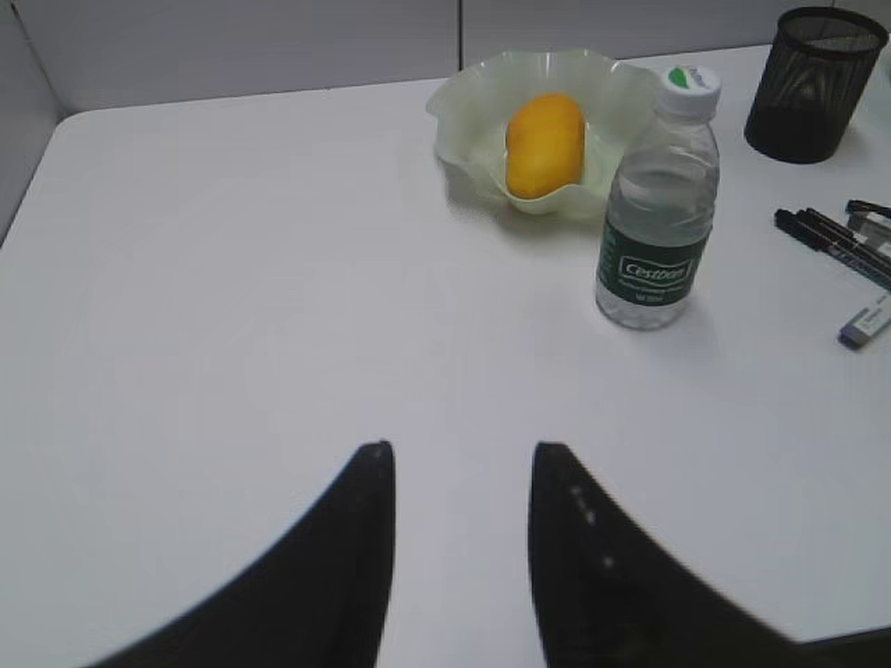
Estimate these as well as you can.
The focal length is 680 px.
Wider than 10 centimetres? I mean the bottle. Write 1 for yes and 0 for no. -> 0
